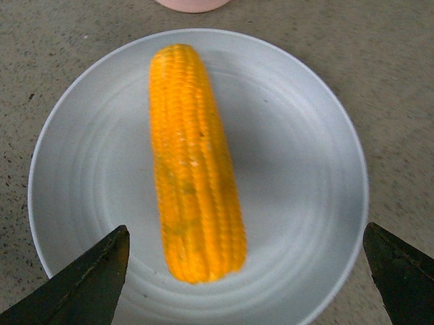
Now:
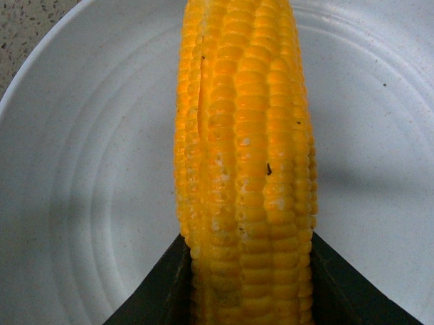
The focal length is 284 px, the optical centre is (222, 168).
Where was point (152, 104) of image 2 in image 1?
[128, 121]
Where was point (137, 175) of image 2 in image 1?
[120, 162]
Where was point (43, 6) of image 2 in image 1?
[64, 72]
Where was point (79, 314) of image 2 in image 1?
[86, 243]
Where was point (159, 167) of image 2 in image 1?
[133, 156]
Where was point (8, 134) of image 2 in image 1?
[49, 138]
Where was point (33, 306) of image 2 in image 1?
[61, 235]
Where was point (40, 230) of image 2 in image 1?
[64, 193]
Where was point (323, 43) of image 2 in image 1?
[226, 81]
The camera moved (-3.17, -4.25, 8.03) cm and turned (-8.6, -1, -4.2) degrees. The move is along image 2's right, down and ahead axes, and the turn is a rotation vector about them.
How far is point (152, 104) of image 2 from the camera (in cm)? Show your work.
In image 1: (128, 121)
Lens distortion: small
With the camera's turn undone = (128, 121) rotated by (8.6, 1, 4.2) degrees = (135, 69)
Parallax in y = 69 − 104 = -35 px
Pixels from centre = 69 − 168 = -99 px
Depth = (focal length × move down − pixels from centre × move ahead) / parallax = (284 × (-4.25) − (-99) × 8.03) / (-35) = (-1207 − (-794.97)) / (-35) = -412.03 / (-35) = 11.8 cm
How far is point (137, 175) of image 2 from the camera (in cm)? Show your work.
In image 1: (120, 162)
Lens distortion: small
With the camera's turn undone = (120, 162) rotated by (8.6, 1, 4.2) degrees = (126, 112)
Parallax in y = 112 − 175 = -63 px
Pixels from centre = 112 − 168 = -56 px
Depth = (focal length × move down − pixels from centre × move ahead) / parallax = (284 × (-4.25) − (-56) × 8.03) / (-63) = (-1207 − (-449.68)) / (-63) = -757.32 / (-63) = 12.0 cm
